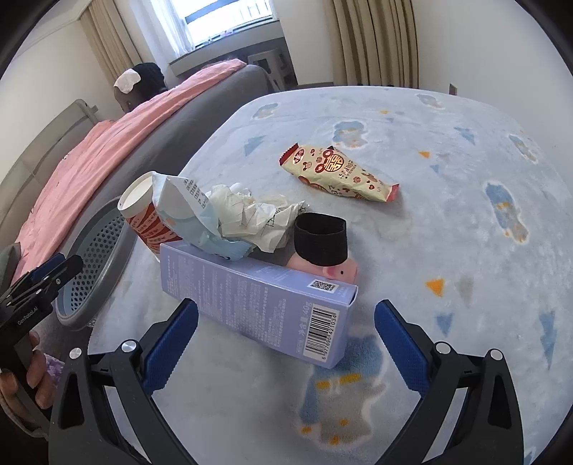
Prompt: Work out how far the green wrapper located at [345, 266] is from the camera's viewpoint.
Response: green wrapper not visible

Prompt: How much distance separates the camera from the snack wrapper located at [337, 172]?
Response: roughly 19.4 cm

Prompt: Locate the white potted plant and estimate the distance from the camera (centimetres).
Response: no white potted plant in this image

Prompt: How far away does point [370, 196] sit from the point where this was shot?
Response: roughly 17.7 cm

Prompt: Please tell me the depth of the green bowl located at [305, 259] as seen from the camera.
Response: no green bowl visible

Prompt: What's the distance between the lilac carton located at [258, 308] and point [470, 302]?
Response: roughly 15.5 cm

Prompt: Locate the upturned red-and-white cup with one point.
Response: [143, 215]

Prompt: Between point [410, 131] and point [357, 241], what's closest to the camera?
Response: point [357, 241]

